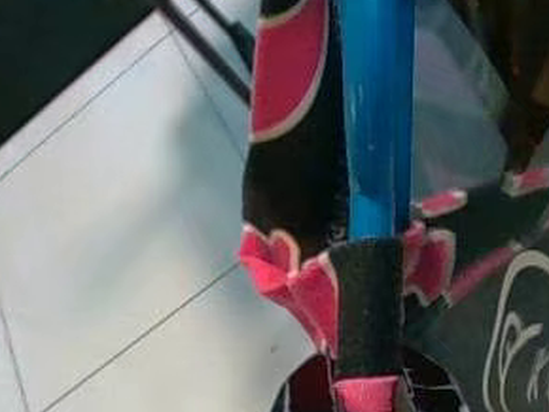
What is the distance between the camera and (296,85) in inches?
4.54

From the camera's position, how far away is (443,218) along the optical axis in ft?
0.40

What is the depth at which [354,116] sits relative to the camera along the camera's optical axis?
101 millimetres

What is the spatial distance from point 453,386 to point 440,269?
34mm

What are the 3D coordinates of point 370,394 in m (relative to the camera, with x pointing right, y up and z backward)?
(0.011, -0.022, -0.088)

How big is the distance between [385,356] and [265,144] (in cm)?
4.3

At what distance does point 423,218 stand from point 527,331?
57 mm

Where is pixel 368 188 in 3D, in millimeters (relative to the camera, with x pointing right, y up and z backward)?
(12, 2, -102)

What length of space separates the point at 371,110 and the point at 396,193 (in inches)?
0.45

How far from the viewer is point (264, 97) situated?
0.390 feet

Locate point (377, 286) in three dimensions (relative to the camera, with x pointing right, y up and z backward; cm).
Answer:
(1.3, -1.0, -9.3)

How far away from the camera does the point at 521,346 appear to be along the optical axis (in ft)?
0.53

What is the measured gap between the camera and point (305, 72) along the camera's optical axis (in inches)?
4.51

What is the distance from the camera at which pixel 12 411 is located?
3.869 feet

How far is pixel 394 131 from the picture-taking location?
10.2cm

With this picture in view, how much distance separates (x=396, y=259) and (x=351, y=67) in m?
0.03

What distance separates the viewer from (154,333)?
111.6 cm
